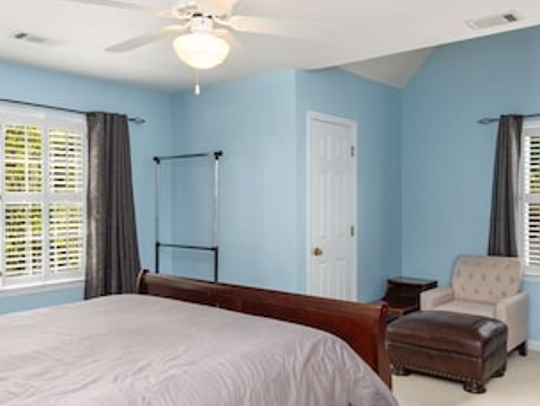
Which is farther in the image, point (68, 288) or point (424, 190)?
point (424, 190)

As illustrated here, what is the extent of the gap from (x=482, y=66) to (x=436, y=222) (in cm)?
170

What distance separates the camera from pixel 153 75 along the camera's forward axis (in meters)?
4.89

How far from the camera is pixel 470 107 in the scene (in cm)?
541

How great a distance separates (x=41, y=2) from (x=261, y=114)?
2.21m

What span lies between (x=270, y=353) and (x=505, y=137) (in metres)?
3.78

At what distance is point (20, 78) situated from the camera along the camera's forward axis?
4.60 metres

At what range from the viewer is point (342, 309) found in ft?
8.99

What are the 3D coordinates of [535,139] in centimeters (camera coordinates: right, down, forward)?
(260, -62, 501)

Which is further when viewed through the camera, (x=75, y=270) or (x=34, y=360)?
(x=75, y=270)

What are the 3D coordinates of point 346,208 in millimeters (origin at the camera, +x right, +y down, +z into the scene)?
(766, 49, 5235)

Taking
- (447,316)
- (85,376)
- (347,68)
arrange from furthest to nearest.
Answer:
(347,68) > (447,316) > (85,376)

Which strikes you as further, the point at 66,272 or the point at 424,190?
the point at 424,190

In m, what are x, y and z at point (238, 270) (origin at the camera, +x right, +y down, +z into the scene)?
(-0.29, 0.64, 5.15)

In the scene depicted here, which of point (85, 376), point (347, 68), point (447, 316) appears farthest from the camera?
point (347, 68)

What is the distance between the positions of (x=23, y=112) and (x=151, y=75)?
1.10 m

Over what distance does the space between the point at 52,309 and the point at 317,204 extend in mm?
2453

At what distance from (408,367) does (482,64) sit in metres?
3.14

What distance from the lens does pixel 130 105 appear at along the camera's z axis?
5376 mm

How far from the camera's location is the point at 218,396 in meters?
1.94

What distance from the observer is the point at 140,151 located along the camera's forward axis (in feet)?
18.0

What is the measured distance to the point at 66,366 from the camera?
219 centimetres

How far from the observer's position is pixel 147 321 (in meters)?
2.86
